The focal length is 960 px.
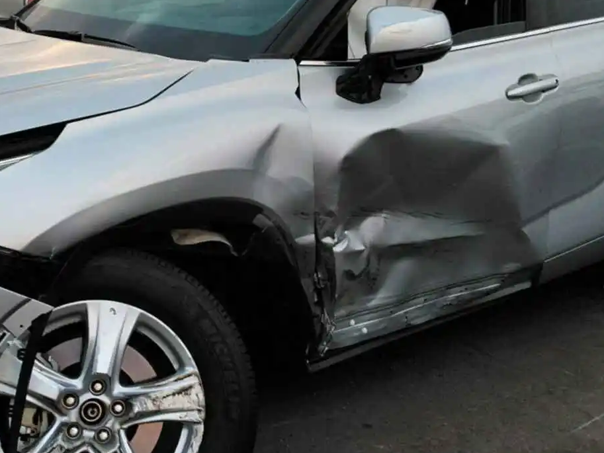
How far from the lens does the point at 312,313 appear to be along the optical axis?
109 inches

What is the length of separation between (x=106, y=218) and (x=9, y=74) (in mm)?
599

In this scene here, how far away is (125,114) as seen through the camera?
2.34 m

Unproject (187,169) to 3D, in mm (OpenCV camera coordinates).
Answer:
(-287, -142, 2382)

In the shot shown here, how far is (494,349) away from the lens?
157 inches

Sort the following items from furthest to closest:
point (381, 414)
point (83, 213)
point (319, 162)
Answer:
point (381, 414) > point (319, 162) > point (83, 213)

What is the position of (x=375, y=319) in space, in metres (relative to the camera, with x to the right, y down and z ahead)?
(0.23, 0.29, 3.05)

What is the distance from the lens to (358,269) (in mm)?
2944

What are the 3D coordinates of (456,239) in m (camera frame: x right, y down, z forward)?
(0.51, 0.04, 3.24)

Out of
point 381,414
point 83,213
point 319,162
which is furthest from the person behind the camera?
point 381,414

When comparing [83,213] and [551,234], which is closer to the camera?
[83,213]

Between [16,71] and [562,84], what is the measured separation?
195 centimetres

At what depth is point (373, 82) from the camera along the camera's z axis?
283 cm

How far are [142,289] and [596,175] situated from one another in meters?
2.12

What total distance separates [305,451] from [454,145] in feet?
3.57

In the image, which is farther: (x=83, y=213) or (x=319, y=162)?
(x=319, y=162)

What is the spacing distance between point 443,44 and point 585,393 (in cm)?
156

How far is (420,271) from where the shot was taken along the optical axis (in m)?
3.17

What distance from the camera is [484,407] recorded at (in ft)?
11.5

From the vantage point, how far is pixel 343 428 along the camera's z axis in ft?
10.8

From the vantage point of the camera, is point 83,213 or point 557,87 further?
point 557,87

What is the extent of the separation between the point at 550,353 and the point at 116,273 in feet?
7.57

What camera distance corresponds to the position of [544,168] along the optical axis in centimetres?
347
